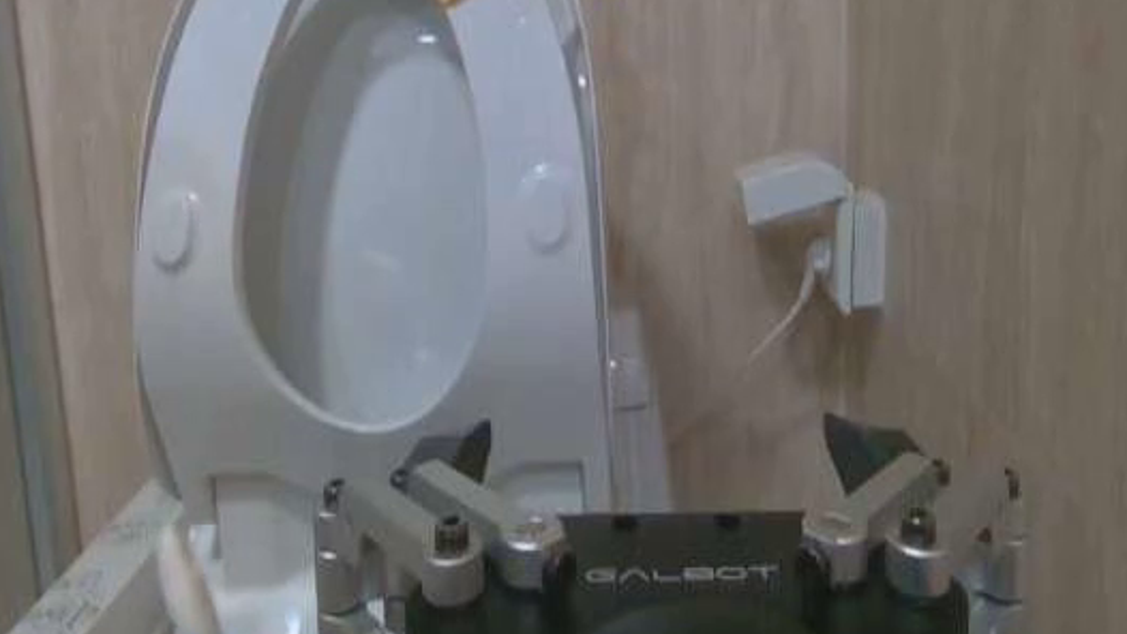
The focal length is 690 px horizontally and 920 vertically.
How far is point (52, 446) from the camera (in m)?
0.940
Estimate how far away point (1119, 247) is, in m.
0.392
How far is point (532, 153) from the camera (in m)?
0.527
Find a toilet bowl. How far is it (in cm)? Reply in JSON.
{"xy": [367, 268], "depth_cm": 61.6}
